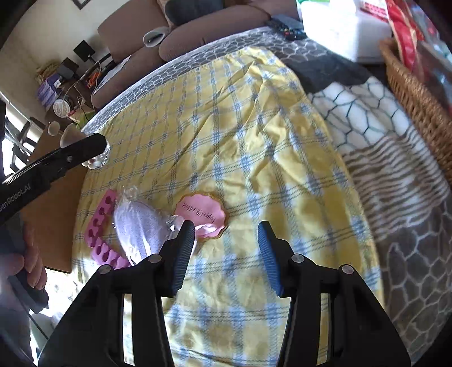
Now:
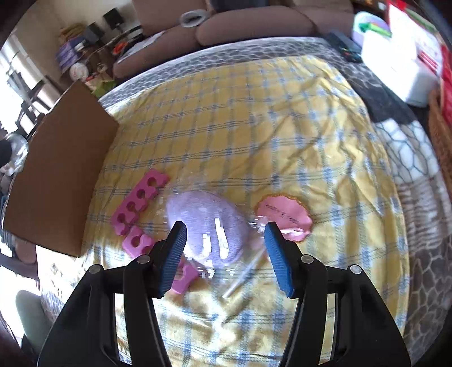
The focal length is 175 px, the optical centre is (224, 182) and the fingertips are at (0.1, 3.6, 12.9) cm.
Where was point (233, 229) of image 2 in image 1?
[153, 231]
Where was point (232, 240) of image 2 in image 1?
[152, 241]
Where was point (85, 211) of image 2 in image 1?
[71, 233]
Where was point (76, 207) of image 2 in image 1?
[62, 230]
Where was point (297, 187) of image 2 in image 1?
[212, 182]
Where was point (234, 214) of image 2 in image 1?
[154, 218]
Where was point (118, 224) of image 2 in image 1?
[89, 238]
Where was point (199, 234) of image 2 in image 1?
[131, 238]
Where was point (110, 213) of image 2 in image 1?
[84, 230]
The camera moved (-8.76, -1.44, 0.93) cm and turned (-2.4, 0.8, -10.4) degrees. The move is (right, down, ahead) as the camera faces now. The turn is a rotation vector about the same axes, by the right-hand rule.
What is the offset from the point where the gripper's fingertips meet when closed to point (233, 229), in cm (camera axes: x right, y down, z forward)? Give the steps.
Same point in image 1: (153, 231)
Lens distortion: too large to triangulate
Depth by eye ≈ 15.0 cm
Right of the camera ≈ 0.8 cm
Down from the camera ≈ 4.2 cm
From the fingertips = (right, down, depth) - fingertips = (0.8, 4.2, 15.0) - (0.1, 3.6, 12.9) = (0.7, 0.6, 2.1) cm
Between the fingers? no
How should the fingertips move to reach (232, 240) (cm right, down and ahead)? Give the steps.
Same point in image 1: (152, 241)
Lens distortion: too large to triangulate
Depth by eye ≈ 14.6 cm
Right of the camera ≈ 0.7 cm
Down from the camera ≈ 5.1 cm
From the fingertips = (right, down, depth) - fingertips = (0.7, 5.1, 14.6) - (0.1, 3.6, 12.9) = (0.6, 1.5, 1.7) cm
Between the fingers? no
